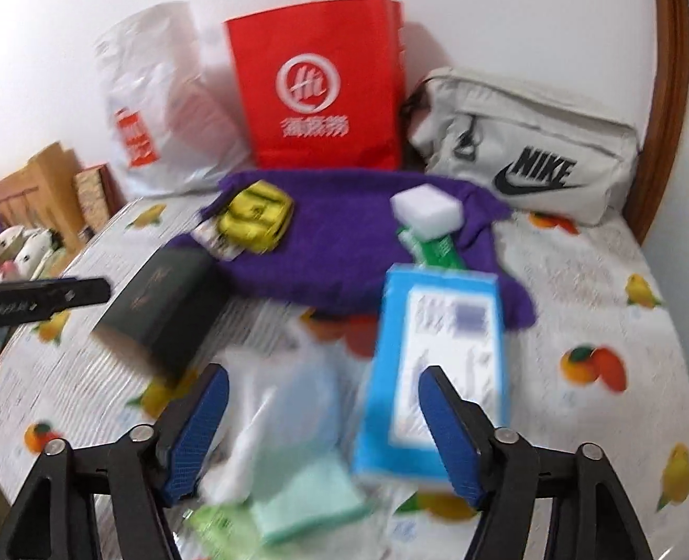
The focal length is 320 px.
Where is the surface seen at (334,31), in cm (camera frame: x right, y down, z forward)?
(-0.7, -31.0, 31.5)

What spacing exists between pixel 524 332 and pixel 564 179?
234mm

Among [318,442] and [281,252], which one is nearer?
[318,442]

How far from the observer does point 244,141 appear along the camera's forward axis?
1.601ft

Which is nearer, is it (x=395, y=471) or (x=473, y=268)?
(x=395, y=471)

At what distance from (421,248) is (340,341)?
133 mm

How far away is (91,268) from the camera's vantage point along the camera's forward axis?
1.248 ft

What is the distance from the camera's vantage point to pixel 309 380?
0.223 m

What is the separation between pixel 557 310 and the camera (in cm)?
28.2

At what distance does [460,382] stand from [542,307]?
0.174 m

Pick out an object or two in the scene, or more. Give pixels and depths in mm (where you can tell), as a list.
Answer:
- blue carton (450, 340): 202 mm
- clear plastic wrapper (286, 401)

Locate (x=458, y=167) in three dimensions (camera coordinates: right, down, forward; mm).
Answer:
(154, -150, 395)

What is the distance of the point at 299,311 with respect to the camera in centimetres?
30.2

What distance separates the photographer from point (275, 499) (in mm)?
157

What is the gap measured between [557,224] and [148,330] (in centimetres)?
50.2

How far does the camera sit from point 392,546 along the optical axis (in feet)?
0.509

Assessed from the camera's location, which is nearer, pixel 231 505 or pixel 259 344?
pixel 231 505

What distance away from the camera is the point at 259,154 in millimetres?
481
